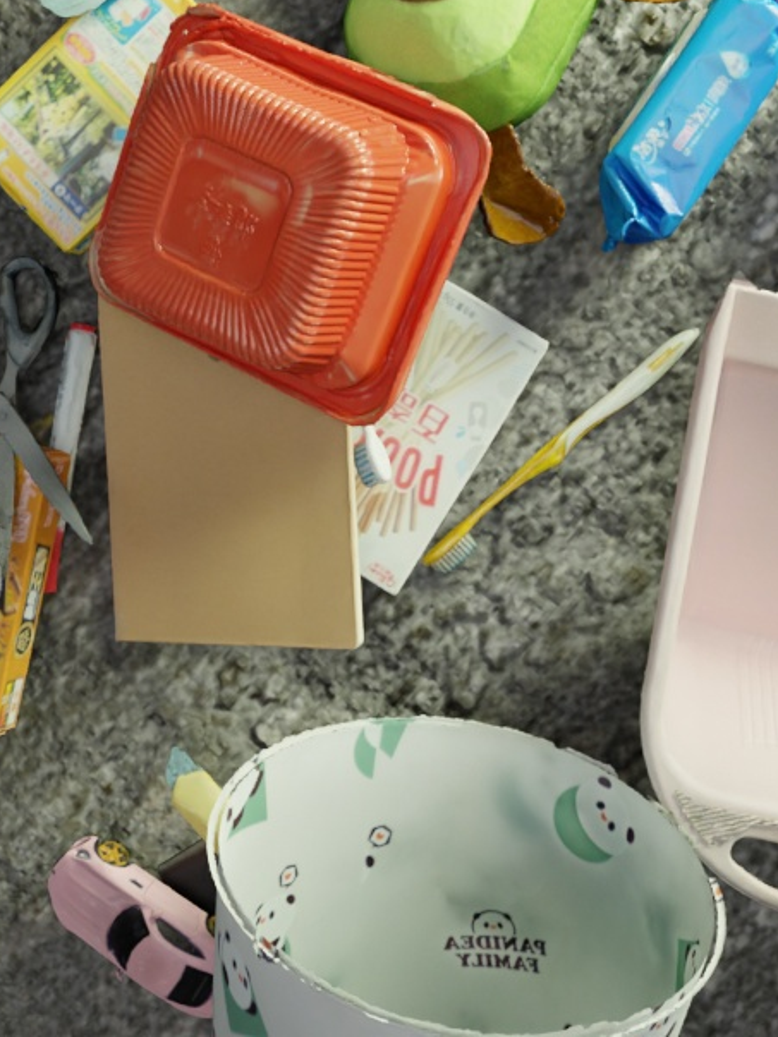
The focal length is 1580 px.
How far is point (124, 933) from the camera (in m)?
0.816
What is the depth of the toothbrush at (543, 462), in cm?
83.6
